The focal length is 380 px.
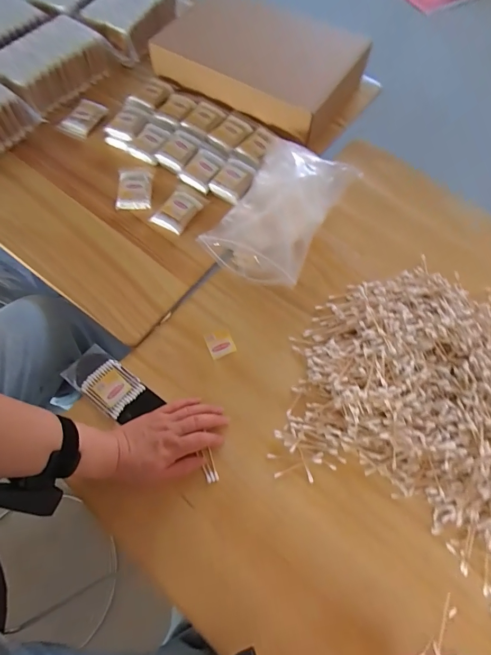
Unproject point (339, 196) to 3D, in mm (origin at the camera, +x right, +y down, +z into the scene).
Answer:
(159, -220, 635)

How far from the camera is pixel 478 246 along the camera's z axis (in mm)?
648

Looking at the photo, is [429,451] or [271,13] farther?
[271,13]

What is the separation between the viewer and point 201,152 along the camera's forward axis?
2.215 ft

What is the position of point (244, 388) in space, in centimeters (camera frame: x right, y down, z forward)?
(-0.2, 8.7, 53.8)

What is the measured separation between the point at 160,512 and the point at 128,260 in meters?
0.376

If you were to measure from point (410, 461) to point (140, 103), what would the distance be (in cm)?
74.3

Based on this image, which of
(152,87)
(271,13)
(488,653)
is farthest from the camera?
(271,13)

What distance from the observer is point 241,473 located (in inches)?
19.38

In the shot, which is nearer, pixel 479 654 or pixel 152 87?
pixel 479 654

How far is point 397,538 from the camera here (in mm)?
467

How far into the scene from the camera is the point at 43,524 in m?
0.959

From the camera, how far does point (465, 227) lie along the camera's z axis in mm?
644

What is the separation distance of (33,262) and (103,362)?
198 millimetres

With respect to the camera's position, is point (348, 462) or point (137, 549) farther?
point (348, 462)

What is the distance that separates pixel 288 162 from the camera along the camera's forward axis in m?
0.610

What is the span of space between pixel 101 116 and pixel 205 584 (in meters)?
0.790

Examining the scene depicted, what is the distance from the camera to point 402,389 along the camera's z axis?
500mm

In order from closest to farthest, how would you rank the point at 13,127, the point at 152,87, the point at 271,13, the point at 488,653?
the point at 488,653
the point at 13,127
the point at 152,87
the point at 271,13

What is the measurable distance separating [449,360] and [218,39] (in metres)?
0.874

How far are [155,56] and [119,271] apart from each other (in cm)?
43.4

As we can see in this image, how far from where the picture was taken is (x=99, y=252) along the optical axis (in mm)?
612

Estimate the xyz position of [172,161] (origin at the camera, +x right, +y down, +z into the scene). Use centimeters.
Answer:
(-12.8, -29.0, 66.1)
